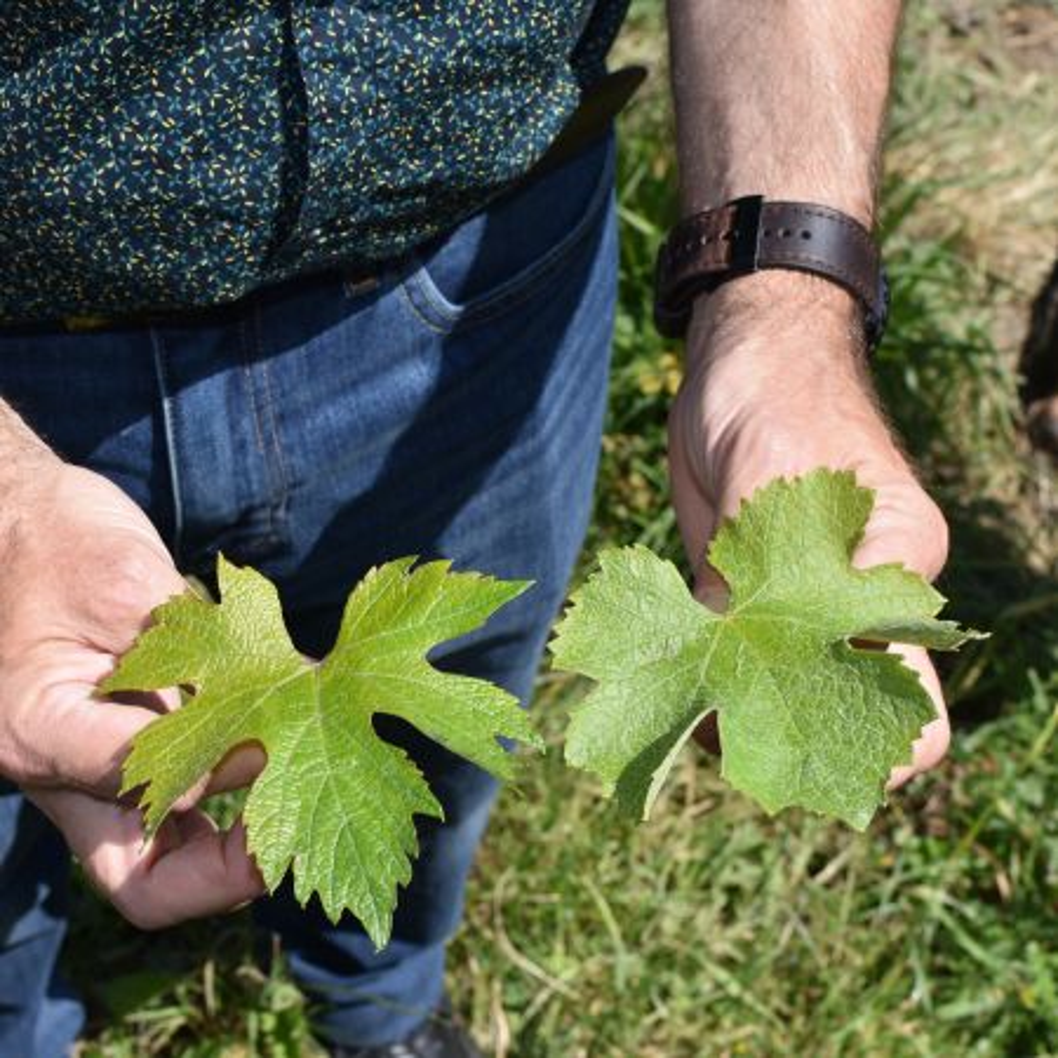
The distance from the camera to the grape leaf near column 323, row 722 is 62 cm.
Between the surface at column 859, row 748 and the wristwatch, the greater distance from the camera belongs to the wristwatch.
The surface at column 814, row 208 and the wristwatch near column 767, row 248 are 2 cm apart.
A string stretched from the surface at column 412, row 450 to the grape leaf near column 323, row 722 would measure 18 cm.
